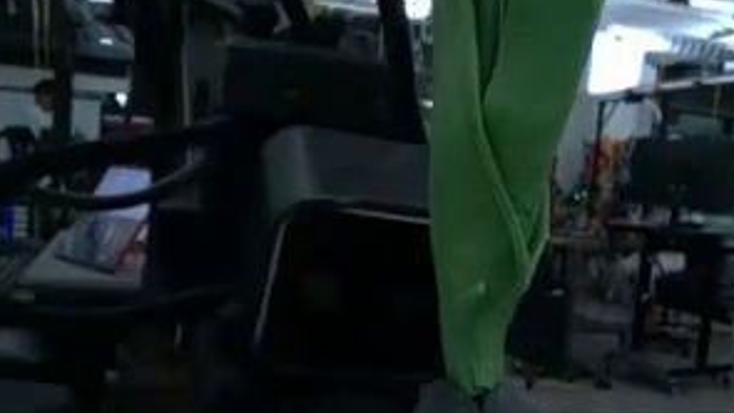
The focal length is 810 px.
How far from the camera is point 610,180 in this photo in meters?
5.173

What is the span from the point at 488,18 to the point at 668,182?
5.056m

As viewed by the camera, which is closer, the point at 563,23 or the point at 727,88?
the point at 563,23

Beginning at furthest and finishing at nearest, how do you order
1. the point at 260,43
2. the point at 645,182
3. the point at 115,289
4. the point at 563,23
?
the point at 645,182, the point at 115,289, the point at 260,43, the point at 563,23

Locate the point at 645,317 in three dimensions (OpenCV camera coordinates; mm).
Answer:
(1766, 702, 5002)

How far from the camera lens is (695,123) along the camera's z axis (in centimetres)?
529.2

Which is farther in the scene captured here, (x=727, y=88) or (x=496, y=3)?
(x=727, y=88)

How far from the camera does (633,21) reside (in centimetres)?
535.0

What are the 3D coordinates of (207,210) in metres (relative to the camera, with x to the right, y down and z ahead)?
(-0.045, 0.002, 0.232)

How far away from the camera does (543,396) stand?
408.3 centimetres

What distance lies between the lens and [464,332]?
4.30 inches

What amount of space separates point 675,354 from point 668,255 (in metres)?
0.619

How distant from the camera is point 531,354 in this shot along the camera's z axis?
4714 mm

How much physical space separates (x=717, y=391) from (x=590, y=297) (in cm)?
102.8

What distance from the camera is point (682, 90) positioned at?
5251mm

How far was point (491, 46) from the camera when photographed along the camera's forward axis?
0.395 feet

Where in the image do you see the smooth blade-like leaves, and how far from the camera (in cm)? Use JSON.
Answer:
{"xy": [506, 53], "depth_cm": 11.9}

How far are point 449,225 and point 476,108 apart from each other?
1.7 cm
